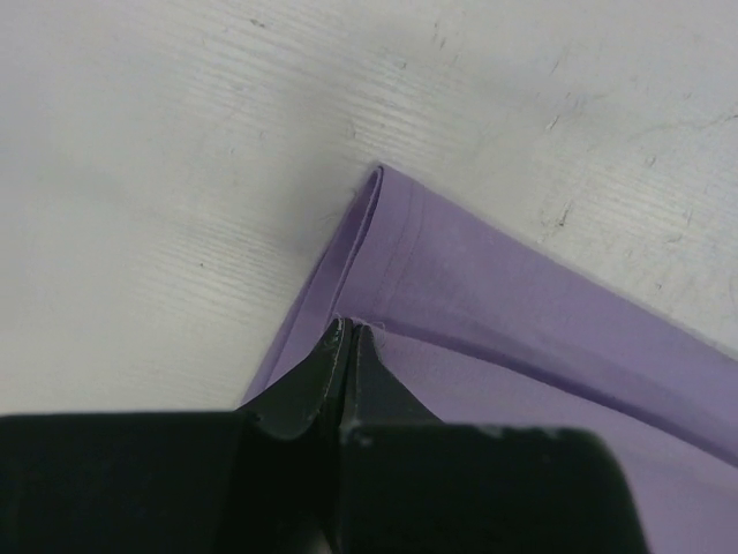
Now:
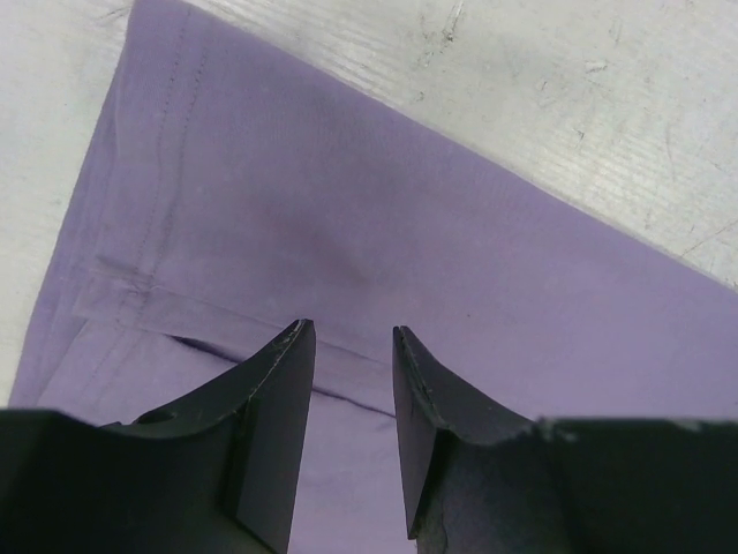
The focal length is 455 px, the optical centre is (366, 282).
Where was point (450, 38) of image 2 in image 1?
[561, 224]
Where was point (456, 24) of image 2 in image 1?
[566, 215]
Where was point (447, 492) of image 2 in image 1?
on the gripper
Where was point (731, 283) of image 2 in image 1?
out of view
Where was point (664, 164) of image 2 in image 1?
[728, 305]
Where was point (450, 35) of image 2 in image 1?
[561, 222]
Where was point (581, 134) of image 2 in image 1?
[659, 286]
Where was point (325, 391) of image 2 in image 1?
hidden
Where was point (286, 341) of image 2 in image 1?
on the gripper
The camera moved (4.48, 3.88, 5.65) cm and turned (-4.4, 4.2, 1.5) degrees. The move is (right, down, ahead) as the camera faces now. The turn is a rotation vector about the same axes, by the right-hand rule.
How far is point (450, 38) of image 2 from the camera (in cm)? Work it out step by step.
Same point in image 1: (561, 224)
Lens distortion: small
Corrected for the turn = (561, 224) rotated by (4.4, -4.2, -1.5) degrees = (523, 186)
Disparity in y = 186 - 38 = 148 px
Pixels from centre = 186 - 282 = -96 px
Depth = (focal length * move down - pixels from centre * move ahead) / disparity = (455 * 3.88 - (-96) * 5.65) / 148 = (1765.4 - (-542.4)) / 148 = 2307.8 / 148 = 15.6 cm
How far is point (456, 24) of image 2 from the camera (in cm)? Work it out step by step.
Same point in image 1: (566, 215)
Lens distortion: small
Corrected for the turn = (566, 215) rotated by (4.4, -4.2, -1.5) degrees = (528, 177)
Disparity in y = 177 - 24 = 153 px
Pixels from centre = 177 - 282 = -105 px
Depth = (focal length * move down - pixels from centre * move ahead) / disparity = (455 * 3.88 - (-105) * 5.65) / 153 = (1765.4 - (-593.25)) / 153 = 2358.65 / 153 = 15.4 cm
